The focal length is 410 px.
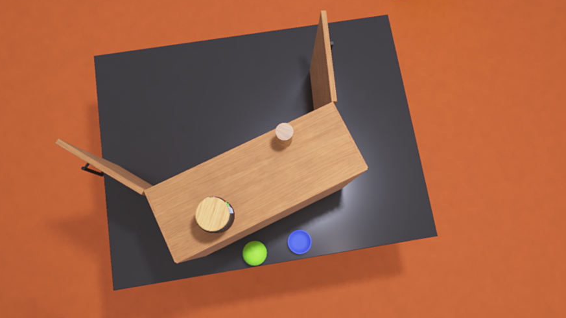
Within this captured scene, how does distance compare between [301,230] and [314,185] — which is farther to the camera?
[301,230]

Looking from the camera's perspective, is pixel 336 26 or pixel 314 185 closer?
pixel 314 185

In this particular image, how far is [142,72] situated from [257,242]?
73.8 centimetres

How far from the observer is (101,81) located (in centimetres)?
149.5

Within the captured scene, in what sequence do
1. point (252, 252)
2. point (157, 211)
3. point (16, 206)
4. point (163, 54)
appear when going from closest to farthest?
point (157, 211)
point (252, 252)
point (163, 54)
point (16, 206)

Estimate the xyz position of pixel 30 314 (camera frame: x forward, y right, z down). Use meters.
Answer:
(2.215, -1.347, 0.829)

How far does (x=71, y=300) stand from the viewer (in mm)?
2231

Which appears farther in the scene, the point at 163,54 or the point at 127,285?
the point at 163,54

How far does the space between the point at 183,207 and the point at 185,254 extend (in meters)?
0.11

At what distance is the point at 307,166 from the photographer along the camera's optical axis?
3.394ft

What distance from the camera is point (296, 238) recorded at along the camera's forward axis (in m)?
1.40

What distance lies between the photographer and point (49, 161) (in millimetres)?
2369

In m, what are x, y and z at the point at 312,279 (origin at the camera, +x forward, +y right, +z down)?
(2.266, 0.163, 0.660)

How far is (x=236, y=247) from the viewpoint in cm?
139.2

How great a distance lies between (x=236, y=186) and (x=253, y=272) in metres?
1.36

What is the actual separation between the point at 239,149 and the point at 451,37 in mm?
2021

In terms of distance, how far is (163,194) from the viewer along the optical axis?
101.7cm

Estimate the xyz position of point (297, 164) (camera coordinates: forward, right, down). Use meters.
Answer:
(1.035, 0.036, 0.013)

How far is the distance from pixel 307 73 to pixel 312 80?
6.3 cm

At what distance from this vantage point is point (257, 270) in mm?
2271

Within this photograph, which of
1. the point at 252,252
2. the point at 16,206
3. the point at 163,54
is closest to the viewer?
the point at 252,252

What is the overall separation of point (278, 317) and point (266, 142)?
148.2cm

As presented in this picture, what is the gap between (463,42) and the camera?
2538 millimetres
